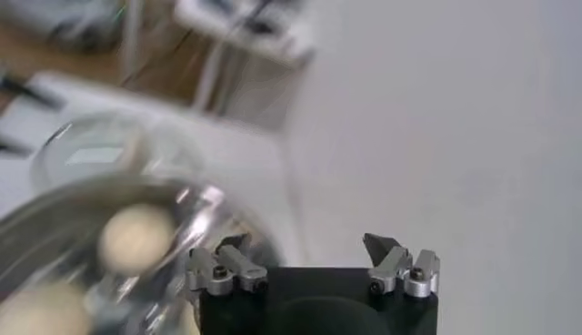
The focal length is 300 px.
Find the real distance, not the image one, between the blurred baozi near (136,238) and the surface at (501,137). Round it.
Answer:
17 inches
Checking: how far is the surface at (192,208) from the surface at (65,130)? Round it.
Answer:
15 inches
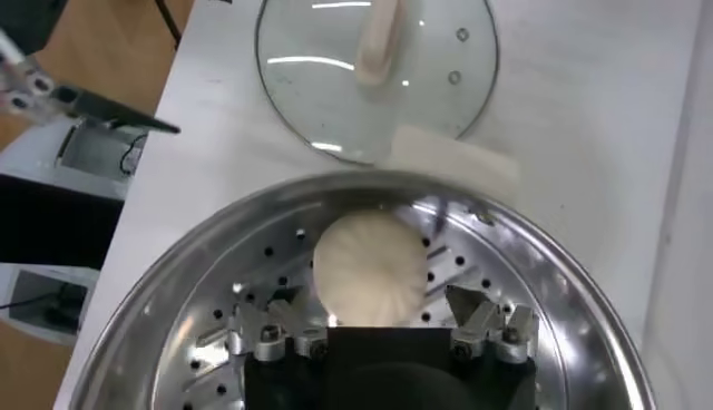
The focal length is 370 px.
Find the real distance, not the image one, between the surface at (280,347) and the surface at (418,252). Round it.
Answer:
5 inches
Checking: how far is the surface at (442,383) from the surface at (490,31)? Round it.
Answer:
17 inches
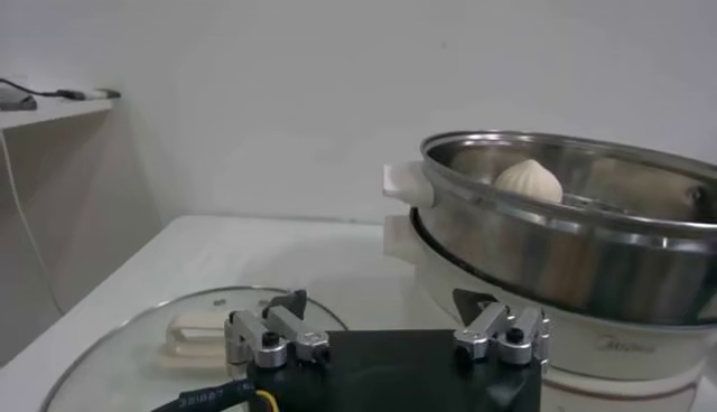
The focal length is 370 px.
Find the real distance, not the image one, between the surface at (380,231) and the lid near (134,335). Round it.
Answer:
16 inches
Checking: how far is the surface at (663,312) from the surface at (270,17)? Round it.
Answer:
24 inches
